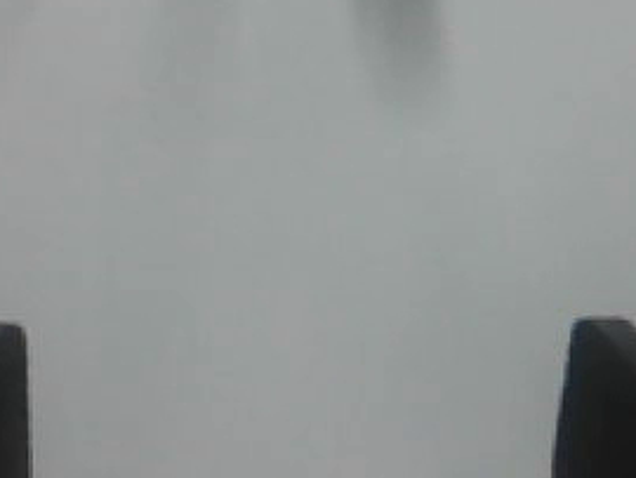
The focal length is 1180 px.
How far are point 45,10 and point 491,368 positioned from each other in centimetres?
22.3

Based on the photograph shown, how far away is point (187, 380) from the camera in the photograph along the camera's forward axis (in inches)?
14.85

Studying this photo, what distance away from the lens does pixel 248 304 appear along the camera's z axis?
391mm

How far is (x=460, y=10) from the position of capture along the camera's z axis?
46.2 cm

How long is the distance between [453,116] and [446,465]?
0.132m

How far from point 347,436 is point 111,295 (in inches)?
3.56

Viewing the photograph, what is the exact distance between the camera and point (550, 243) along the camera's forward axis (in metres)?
0.405

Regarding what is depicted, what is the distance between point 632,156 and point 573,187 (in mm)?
27

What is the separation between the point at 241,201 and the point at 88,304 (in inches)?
2.50

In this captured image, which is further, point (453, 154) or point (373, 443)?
point (453, 154)

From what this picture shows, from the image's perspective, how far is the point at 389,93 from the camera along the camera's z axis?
0.438 meters

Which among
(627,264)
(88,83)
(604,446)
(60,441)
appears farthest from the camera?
(88,83)

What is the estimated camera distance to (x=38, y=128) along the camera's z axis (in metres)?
0.428

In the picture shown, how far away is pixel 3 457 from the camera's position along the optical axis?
0.363ft

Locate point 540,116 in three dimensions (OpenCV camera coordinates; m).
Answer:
(0.082, -0.045, 0.434)

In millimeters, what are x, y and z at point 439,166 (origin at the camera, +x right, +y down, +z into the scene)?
(43, -26, 421)

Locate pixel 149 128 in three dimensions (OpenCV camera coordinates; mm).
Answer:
(-62, -40, 429)

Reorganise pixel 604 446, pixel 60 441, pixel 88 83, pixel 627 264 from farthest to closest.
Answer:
pixel 88 83 > pixel 627 264 > pixel 60 441 > pixel 604 446

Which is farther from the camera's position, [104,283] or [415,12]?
[415,12]

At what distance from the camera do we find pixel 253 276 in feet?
1.301

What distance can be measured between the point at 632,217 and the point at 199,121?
0.157 meters

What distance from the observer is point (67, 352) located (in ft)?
1.251

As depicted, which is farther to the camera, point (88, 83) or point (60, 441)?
point (88, 83)
